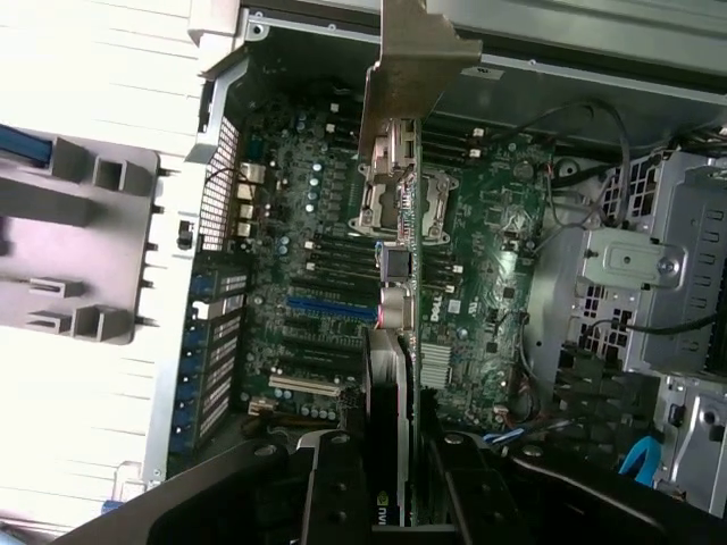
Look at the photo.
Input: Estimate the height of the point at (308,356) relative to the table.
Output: 1.6 cm
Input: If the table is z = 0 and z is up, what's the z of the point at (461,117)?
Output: 1.9 cm
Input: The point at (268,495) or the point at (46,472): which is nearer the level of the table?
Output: The point at (46,472)
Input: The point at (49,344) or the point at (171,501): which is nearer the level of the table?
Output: The point at (49,344)
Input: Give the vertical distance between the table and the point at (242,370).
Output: 1.7 cm
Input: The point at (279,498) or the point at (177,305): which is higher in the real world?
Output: The point at (279,498)
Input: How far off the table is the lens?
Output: 46.9 cm
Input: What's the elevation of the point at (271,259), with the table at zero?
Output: 1.7 cm
